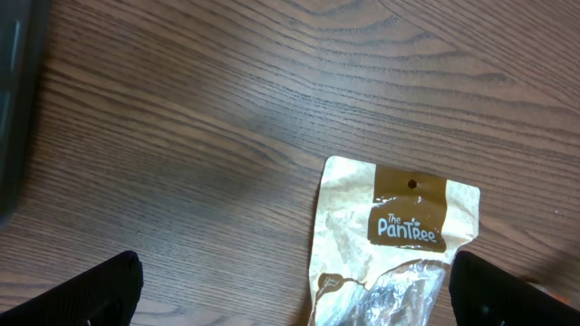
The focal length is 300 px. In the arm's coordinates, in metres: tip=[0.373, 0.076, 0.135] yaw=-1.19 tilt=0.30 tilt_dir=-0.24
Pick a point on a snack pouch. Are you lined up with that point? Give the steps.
Snack pouch: at (397, 215)
Going straight down, the gripper lands at: (256, 168)
Error right in the picture: about 0.121 m
Error up in the picture: about -0.044 m
Picture right, in the arm's axes = (cos(yaw), sin(yaw)) = (cos(-1.19), sin(-1.19)) = (0.372, -0.928)
Picture up, in the arm's axes = (-sin(yaw), cos(yaw)) = (0.928, 0.372)
Move = error right * picture right + error up * picture up = 0.121 * (0.372, -0.928) + (-0.044) * (0.928, 0.372) = (0.004, -0.129) m
Target = tip + move = (0.373, 0.076) + (0.004, -0.129) = (0.377, -0.053) m
Length of the move = sqrt(0.004^2 + (-0.129)^2) = 0.129 m
Lined up (within 0.02 m)? 0.129 >= 0.02, so no
